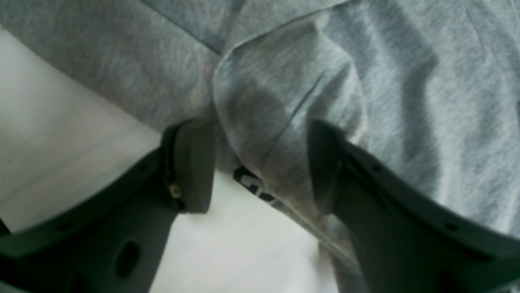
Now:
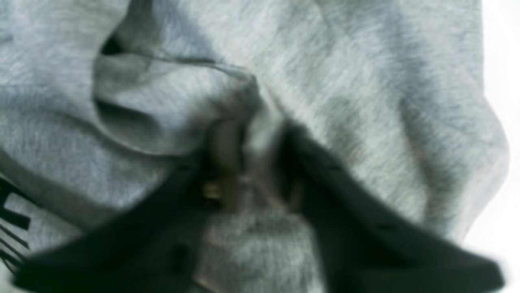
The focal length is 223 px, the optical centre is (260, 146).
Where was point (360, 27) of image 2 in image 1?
out of view
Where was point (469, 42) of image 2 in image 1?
out of view
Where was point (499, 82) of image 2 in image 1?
out of view
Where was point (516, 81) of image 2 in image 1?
out of view
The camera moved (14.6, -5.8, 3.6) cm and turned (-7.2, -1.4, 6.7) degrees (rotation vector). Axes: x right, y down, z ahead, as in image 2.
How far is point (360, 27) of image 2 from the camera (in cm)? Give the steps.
In image 1: out of view, so can't triangulate
Depth by eye: about 10.4 cm
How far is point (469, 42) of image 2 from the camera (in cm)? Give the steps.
In image 1: out of view, so can't triangulate
Depth by eye: about 11.6 cm
